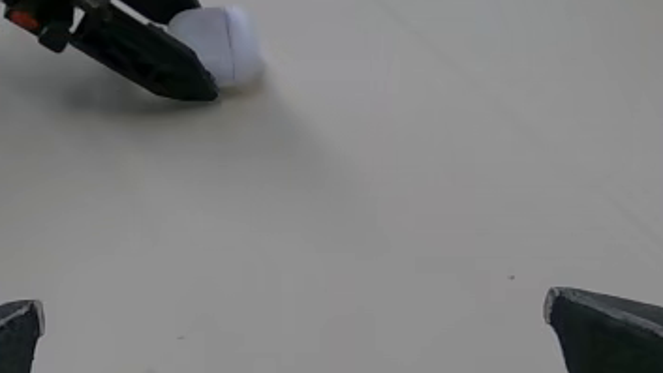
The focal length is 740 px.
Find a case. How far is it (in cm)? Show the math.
Position in the image: (222, 44)
Endpoints: (195, 9), (258, 79)
Apparent span = √((258 - 195)² + (79 - 9)²) = 94 px
True span ≈ 4.7 cm
Depth = focal length · true span / apparent span = 740 · 4.7 / 94 = 37.0 cm
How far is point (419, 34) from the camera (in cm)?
42.3
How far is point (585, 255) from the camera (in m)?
0.301
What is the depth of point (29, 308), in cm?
9.9
